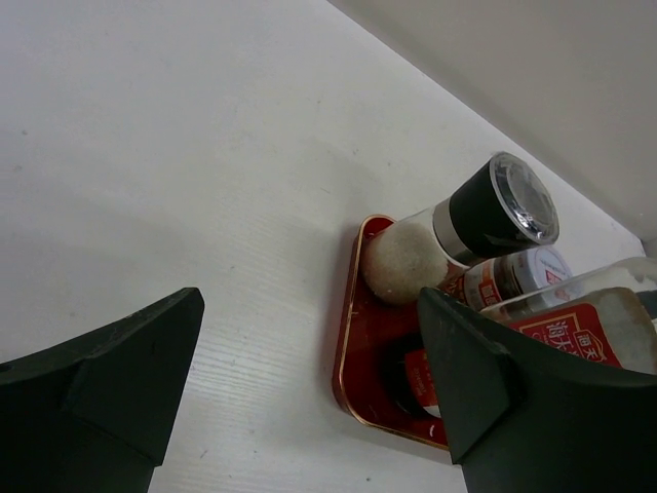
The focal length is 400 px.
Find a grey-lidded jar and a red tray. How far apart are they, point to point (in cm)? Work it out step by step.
Grey-lidded jar: at (500, 215), depth ~ 22.2 cm
Red tray: at (371, 324), depth ~ 30.7 cm
Offset across the image ~ 9.7 cm
Depth offset = 30.7 - 22.2 = 8.5 cm
Distance = sqrt(offset across the image**2 + depth offset**2) = sqrt(9.7**2 + 8.5**2) = 12.9 cm
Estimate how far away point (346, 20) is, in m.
0.475
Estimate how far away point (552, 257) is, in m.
0.305
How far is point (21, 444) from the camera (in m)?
0.062
